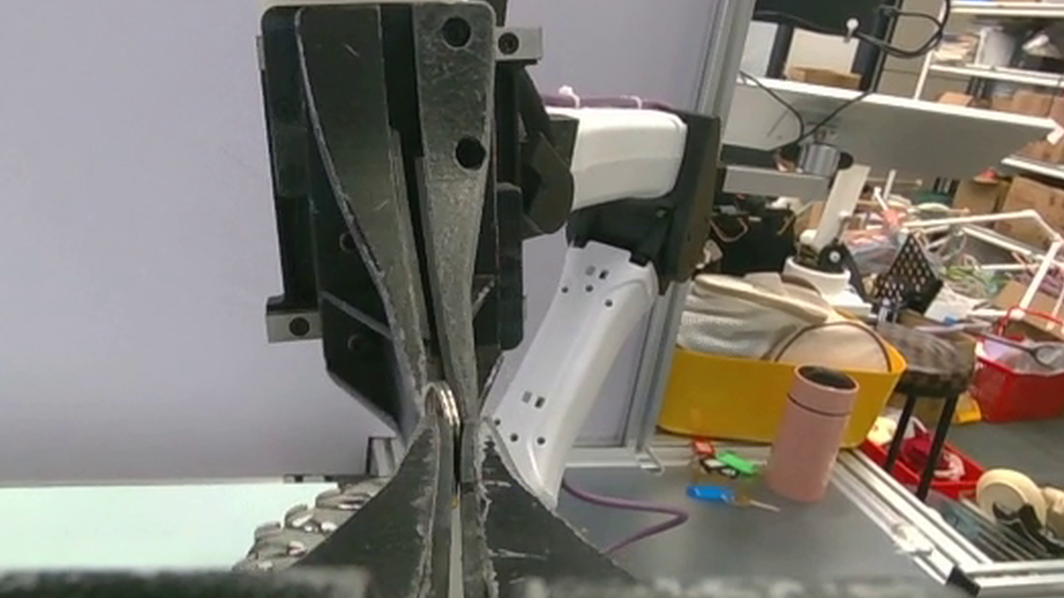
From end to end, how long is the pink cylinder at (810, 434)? Lengthwise, the pink cylinder at (810, 434) comes in at around 144 millimeters.
